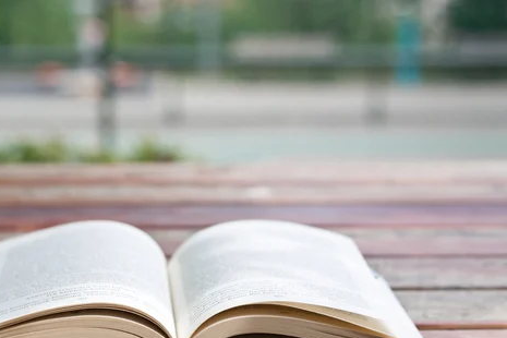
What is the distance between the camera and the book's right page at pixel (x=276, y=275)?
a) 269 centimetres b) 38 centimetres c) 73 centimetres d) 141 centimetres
c
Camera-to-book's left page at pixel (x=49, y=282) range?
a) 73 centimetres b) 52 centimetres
a
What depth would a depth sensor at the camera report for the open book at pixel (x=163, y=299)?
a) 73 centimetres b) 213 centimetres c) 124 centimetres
a
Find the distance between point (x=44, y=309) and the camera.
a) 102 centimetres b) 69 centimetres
b
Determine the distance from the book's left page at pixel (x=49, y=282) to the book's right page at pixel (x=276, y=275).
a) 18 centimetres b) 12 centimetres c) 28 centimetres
b
